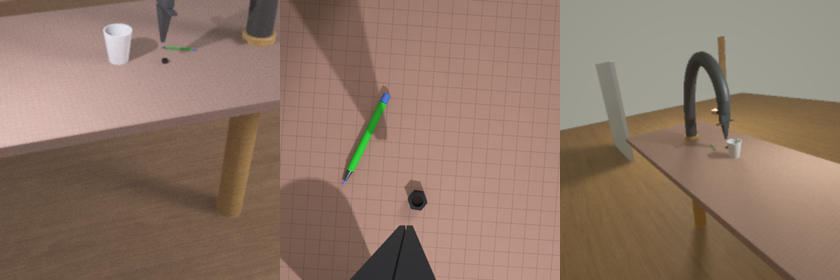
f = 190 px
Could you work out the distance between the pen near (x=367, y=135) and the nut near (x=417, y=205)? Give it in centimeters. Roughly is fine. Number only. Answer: 8
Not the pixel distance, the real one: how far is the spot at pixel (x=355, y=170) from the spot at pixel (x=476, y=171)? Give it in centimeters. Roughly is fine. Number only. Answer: 12
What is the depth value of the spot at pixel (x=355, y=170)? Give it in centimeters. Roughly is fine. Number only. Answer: 18
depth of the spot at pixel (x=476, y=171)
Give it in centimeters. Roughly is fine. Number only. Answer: 19
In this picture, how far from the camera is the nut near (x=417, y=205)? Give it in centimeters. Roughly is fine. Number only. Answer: 18
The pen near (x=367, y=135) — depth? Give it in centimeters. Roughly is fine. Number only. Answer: 18
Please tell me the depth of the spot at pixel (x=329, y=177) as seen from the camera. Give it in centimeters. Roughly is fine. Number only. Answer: 18
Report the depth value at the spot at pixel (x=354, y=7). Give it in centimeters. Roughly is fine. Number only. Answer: 18
